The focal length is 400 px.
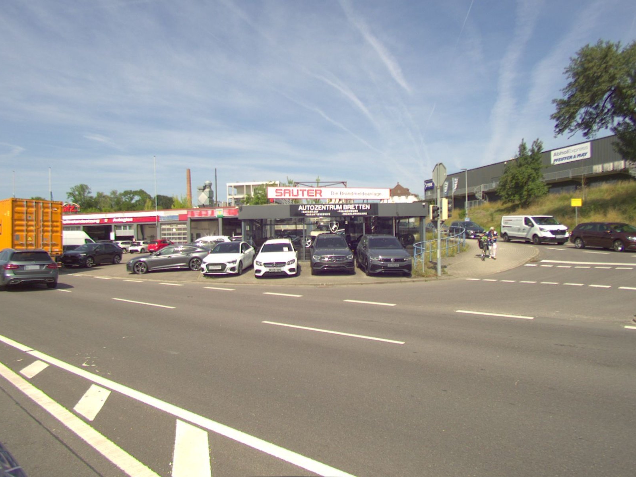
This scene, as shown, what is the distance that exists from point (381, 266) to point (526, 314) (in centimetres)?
742

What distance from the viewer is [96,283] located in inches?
675

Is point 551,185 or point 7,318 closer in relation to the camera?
point 7,318

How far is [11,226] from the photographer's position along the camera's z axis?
1943 centimetres

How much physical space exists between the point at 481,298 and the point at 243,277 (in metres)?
10.2

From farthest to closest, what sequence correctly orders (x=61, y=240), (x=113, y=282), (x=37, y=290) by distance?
(x=61, y=240)
(x=113, y=282)
(x=37, y=290)

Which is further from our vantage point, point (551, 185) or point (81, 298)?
point (551, 185)

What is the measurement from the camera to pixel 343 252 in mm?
17196

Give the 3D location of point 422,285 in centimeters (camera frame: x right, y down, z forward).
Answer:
(378, 167, 1472)

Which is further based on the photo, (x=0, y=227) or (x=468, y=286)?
(x=0, y=227)

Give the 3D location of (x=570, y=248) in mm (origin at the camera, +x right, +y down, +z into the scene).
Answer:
(14928, 554, 24438)

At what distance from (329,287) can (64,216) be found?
15.5m

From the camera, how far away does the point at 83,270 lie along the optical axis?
2572cm

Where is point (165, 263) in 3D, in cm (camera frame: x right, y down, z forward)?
(-790, 125, 2009)

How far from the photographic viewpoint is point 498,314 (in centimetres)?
907

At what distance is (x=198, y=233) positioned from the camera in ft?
182

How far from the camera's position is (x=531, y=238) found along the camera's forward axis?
91.1ft

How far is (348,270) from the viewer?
16791 mm

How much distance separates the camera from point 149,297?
11980 mm

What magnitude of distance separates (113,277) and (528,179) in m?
49.0

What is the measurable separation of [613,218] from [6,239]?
4113 centimetres

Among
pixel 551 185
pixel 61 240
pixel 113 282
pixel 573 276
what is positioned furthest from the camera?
pixel 551 185

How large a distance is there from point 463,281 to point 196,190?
55.0 meters
